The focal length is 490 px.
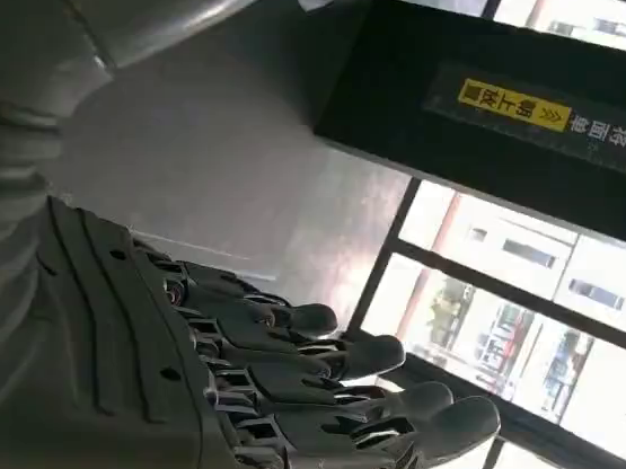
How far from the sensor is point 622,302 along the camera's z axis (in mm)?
2162

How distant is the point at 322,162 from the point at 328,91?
0.251ft

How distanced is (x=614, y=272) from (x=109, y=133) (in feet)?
8.240

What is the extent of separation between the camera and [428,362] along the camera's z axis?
2462 mm

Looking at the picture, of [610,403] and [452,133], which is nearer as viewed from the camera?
[452,133]

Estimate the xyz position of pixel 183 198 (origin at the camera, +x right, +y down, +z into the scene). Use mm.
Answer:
(-86, -24, 345)

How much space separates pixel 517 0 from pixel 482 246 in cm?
136.6

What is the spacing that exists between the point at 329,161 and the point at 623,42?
2.496 metres

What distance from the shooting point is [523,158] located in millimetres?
355

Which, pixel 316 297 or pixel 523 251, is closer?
pixel 316 297

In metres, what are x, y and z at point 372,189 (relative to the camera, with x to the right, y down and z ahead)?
(0.083, -0.060, 0.656)

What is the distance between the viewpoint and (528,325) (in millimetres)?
2311

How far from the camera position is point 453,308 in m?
2.481

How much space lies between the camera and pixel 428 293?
2.553 m

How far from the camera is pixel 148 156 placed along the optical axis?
0.307 meters

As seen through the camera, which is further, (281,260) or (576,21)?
(576,21)

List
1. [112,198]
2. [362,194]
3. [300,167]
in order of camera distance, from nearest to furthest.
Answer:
[112,198]
[300,167]
[362,194]

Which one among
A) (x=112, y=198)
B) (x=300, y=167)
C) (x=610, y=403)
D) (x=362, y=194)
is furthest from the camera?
(x=610, y=403)

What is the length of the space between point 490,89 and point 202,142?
22.3 centimetres

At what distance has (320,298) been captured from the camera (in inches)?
26.00

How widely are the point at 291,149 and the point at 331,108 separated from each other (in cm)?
5.2

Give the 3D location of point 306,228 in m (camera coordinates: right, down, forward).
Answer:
(-0.005, -0.007, 0.529)

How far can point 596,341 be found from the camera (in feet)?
7.089
